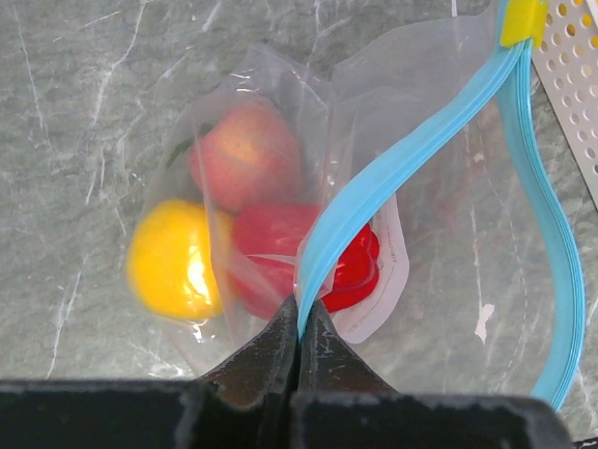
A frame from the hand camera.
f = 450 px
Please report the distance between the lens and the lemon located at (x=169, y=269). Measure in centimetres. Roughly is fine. 26 centimetres
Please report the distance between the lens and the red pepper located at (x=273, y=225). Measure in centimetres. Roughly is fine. 27 centimetres
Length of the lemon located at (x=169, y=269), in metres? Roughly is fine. 0.07 metres
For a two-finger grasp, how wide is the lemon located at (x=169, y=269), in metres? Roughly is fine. 0.05 metres
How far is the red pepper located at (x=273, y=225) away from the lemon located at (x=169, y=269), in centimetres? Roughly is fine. 7 centimetres
